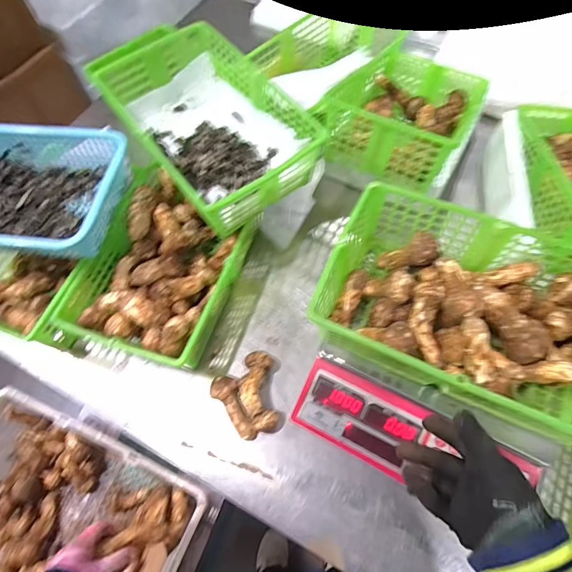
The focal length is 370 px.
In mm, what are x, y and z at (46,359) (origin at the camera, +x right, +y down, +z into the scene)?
(-401, 123, 622)

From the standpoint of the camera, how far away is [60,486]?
2.552ft

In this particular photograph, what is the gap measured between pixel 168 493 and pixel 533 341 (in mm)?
668

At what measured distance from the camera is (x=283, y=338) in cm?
61.7

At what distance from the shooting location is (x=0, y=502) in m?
0.744

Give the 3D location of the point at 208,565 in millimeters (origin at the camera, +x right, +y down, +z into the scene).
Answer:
(-211, 759, 1010)

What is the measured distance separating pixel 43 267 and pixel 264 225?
0.392m

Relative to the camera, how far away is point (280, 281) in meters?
0.661

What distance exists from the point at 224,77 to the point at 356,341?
538 mm

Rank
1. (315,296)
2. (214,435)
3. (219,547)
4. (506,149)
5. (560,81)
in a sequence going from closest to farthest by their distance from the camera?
(315,296) < (214,435) < (506,149) < (560,81) < (219,547)

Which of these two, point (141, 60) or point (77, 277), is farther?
point (141, 60)

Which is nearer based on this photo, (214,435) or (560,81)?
(214,435)

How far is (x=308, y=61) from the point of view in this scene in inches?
34.49

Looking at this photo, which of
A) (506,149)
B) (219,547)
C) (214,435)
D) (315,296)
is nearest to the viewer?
(315,296)

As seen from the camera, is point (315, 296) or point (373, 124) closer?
point (315, 296)

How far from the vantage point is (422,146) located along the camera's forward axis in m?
0.543

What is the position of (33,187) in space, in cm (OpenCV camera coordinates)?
(-43.6, -17.0, 64.2)

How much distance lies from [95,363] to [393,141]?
589mm

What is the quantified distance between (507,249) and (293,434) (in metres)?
0.385

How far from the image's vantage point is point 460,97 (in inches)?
28.33

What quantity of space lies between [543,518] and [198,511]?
1.710 ft

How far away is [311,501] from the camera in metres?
0.511

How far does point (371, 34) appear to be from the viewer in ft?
2.756
